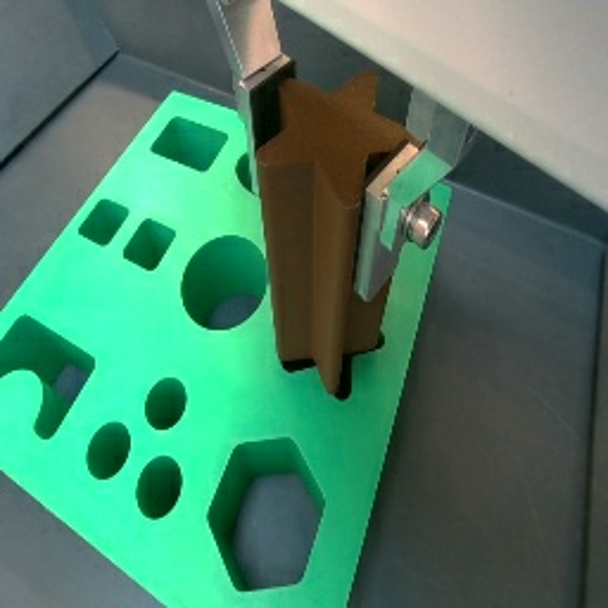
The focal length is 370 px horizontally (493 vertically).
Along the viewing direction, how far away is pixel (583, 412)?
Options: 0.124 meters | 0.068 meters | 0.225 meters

0.225 meters

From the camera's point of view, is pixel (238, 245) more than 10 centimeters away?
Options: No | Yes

Yes

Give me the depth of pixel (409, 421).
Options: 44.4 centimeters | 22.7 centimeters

22.7 centimeters

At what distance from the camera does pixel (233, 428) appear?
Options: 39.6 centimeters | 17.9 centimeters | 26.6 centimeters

17.9 centimeters

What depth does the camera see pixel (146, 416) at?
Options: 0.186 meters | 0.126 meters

0.186 meters

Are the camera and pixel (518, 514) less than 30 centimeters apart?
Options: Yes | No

Yes

